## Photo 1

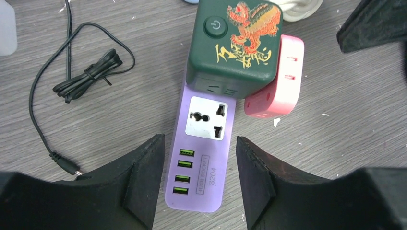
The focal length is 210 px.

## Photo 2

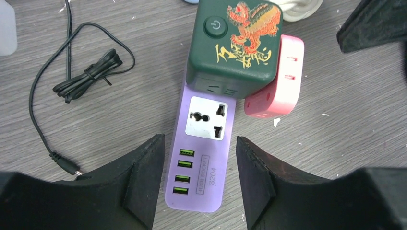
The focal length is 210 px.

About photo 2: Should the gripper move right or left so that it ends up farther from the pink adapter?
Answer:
Left.
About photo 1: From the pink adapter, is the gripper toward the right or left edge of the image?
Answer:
Left.
